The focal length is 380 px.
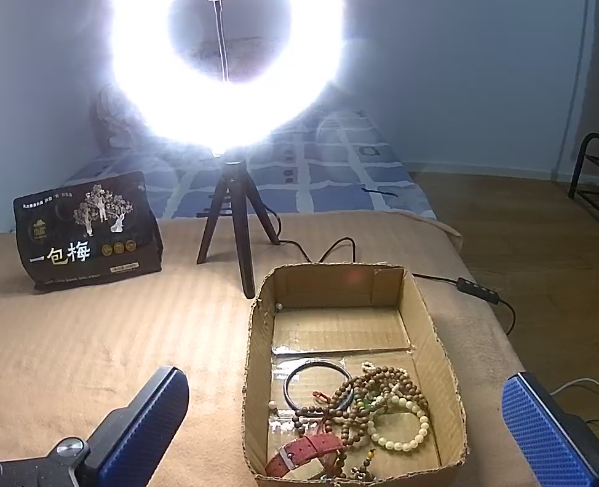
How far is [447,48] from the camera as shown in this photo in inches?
59.87

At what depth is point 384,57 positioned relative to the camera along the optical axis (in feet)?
5.15

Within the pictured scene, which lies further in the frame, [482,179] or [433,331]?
[482,179]

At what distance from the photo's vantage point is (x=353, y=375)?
38.2 centimetres

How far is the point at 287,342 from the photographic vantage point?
42.1cm

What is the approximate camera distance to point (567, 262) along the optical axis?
1136 millimetres

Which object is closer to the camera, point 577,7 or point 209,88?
point 209,88

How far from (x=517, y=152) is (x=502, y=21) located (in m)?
0.72

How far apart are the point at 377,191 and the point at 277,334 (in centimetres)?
49.5

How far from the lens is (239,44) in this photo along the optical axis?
1.16 metres

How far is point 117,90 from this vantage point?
1100 millimetres

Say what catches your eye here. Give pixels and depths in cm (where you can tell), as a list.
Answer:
- shallow cardboard box (441,355): 33.0 cm
- black printed bag (88,232): 51.6 cm
- black bangle (317,378)
- black tripod (240,230): 50.8 cm
- cream bead bracelet (401,436)
- red strap (305,450): 25.0 cm

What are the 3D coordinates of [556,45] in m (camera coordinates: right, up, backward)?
(1.285, 1.054, -1.426)

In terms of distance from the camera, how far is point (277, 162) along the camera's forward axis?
39.72 inches

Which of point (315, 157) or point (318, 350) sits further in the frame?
point (315, 157)

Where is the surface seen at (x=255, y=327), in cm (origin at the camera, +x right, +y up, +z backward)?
(-4.6, -8.5, -37.9)

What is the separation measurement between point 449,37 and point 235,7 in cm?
97.8

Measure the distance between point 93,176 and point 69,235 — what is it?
23.67 inches
